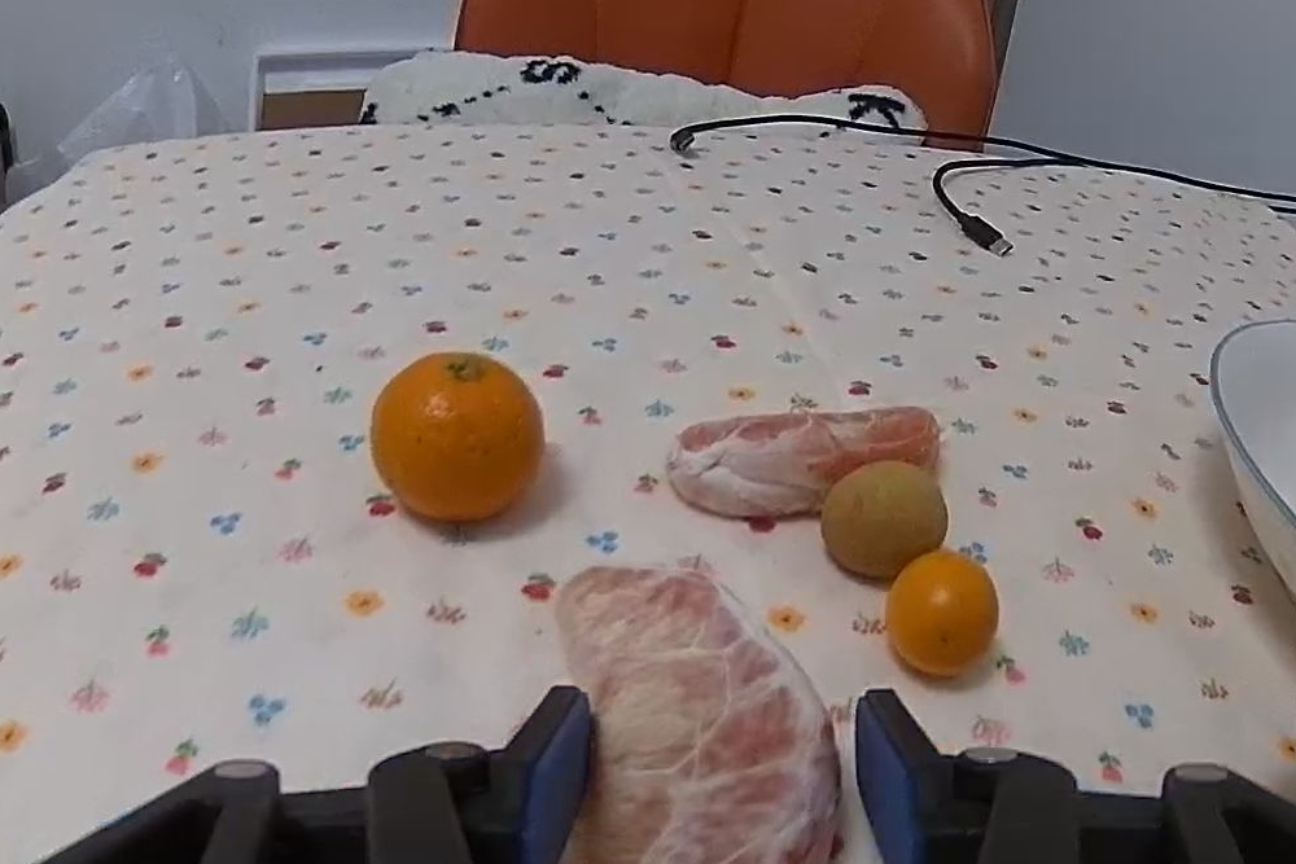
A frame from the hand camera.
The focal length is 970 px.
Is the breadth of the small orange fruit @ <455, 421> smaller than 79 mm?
yes
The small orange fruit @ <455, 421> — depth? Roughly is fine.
195 mm
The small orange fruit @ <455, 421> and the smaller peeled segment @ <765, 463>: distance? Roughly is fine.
69 mm
